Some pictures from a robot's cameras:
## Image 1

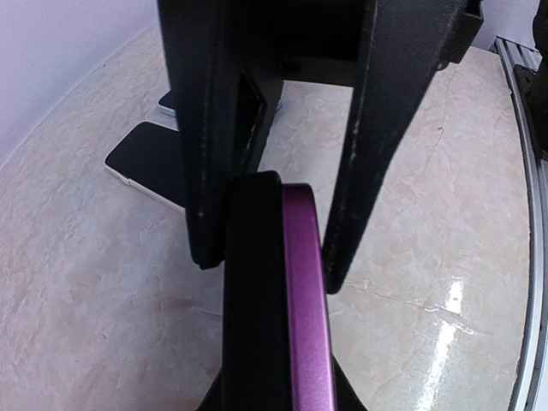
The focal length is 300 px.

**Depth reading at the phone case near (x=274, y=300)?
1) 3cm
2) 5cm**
2

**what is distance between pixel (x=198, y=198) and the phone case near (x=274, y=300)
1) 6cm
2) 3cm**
2

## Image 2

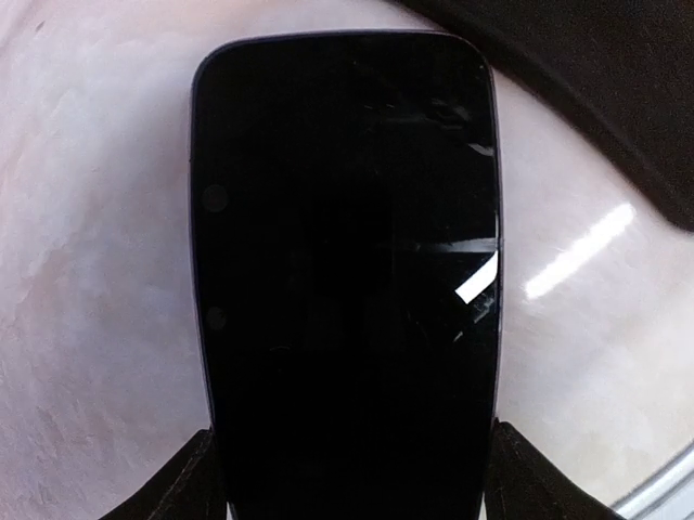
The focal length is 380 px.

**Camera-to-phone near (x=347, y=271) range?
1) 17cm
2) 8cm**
2

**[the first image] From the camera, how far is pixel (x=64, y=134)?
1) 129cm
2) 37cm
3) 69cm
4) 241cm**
2

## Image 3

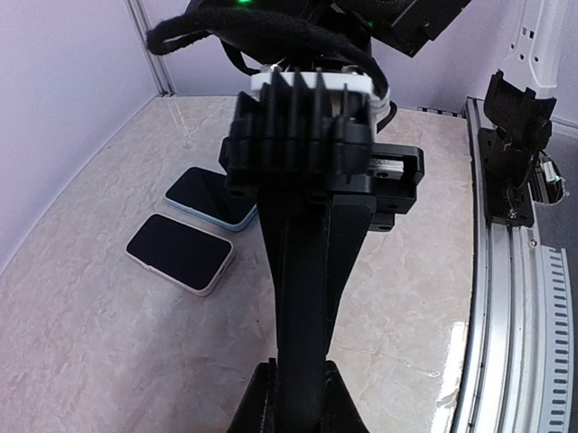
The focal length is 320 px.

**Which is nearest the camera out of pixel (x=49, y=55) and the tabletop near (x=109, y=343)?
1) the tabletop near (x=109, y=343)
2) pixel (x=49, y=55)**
1

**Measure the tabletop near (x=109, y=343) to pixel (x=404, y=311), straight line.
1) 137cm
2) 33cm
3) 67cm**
2

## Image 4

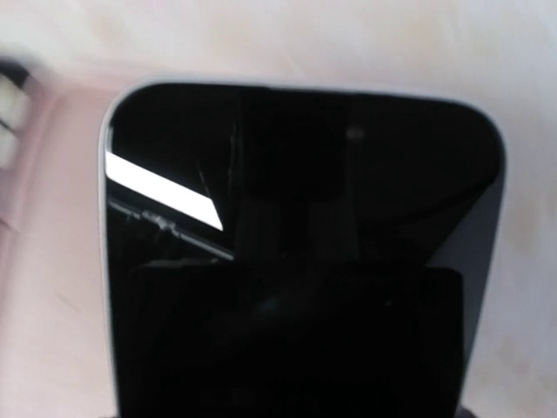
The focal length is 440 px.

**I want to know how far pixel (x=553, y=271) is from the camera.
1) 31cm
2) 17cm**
2

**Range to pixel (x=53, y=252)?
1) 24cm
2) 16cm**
2

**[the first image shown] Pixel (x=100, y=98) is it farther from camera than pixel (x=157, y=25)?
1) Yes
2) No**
2

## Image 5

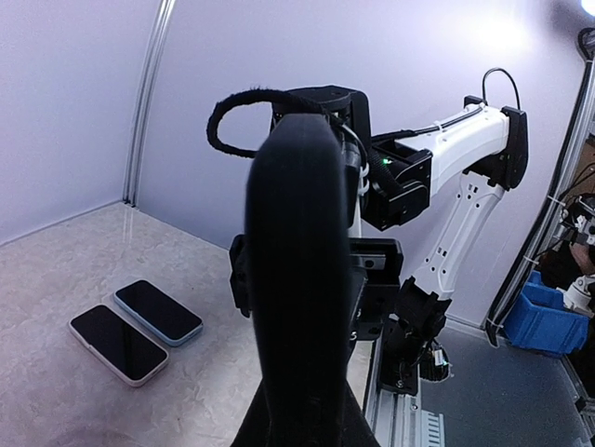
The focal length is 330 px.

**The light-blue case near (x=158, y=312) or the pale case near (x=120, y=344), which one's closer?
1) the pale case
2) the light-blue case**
1

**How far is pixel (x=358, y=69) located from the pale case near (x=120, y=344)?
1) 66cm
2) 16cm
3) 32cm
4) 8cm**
1

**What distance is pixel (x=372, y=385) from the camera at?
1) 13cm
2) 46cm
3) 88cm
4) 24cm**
2

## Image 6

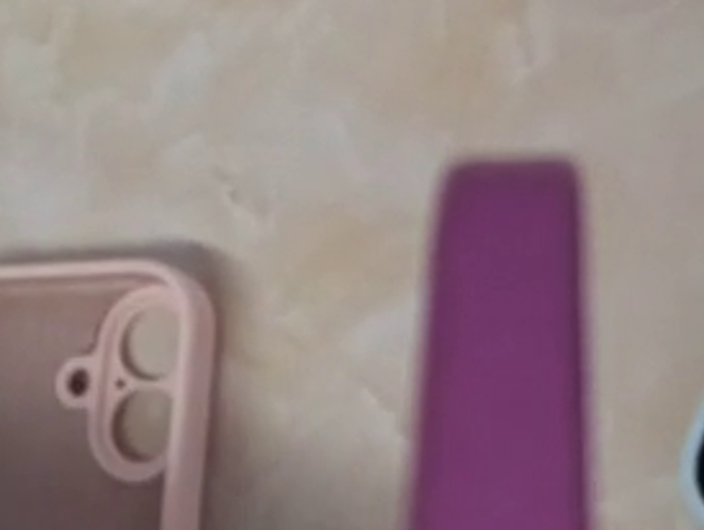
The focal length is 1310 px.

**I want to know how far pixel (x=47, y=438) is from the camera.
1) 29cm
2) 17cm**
1

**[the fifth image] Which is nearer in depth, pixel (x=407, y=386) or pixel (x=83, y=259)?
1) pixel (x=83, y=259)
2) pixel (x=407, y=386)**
2

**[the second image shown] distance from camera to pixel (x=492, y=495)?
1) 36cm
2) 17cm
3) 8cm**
3

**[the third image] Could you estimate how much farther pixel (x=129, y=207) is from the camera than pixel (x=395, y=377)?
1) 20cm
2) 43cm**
1

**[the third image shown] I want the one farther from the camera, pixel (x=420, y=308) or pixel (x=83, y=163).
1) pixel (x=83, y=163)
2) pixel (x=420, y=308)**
1

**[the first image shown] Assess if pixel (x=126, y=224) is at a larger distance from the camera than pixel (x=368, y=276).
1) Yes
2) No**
1

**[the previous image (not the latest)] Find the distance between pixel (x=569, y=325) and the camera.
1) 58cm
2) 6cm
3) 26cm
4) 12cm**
1

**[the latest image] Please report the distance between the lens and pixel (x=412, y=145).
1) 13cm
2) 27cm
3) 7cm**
2

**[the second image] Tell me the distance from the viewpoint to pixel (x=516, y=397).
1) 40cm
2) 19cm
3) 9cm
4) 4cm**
3

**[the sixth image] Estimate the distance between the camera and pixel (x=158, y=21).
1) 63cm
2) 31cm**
2

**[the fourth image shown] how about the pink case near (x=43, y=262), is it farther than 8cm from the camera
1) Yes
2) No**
1

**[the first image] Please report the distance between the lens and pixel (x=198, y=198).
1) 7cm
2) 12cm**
1

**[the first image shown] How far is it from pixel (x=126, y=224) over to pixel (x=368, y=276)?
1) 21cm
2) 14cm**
1

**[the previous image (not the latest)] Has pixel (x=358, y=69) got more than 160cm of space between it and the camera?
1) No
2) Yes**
1

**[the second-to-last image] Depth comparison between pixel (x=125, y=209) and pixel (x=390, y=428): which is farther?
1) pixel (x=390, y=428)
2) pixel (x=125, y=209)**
2

